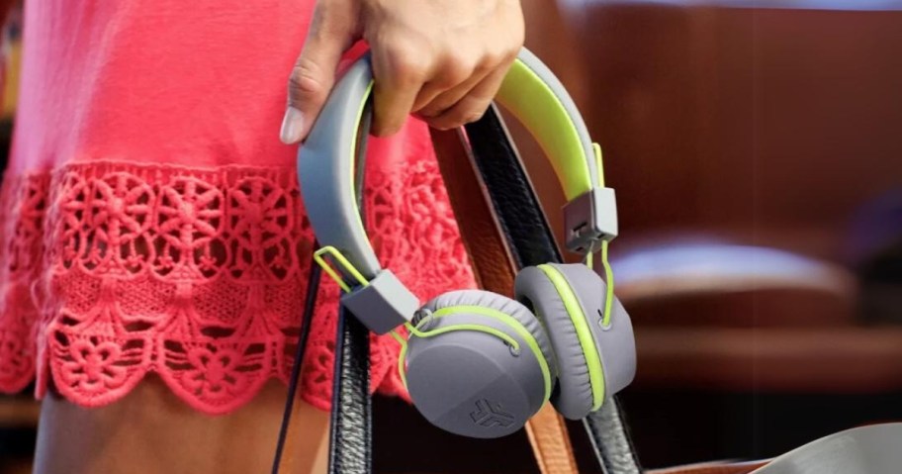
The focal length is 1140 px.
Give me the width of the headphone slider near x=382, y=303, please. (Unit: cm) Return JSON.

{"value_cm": 2.8}

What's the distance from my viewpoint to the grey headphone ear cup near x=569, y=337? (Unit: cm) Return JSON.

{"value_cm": 51.4}

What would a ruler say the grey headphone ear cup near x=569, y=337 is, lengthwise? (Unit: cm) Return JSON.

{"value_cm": 6.6}

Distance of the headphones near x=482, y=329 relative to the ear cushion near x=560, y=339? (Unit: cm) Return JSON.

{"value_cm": 3.6}

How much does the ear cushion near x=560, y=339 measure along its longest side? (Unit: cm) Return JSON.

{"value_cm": 7.0}

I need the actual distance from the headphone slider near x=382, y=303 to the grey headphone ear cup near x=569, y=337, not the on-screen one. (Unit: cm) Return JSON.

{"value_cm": 8.5}

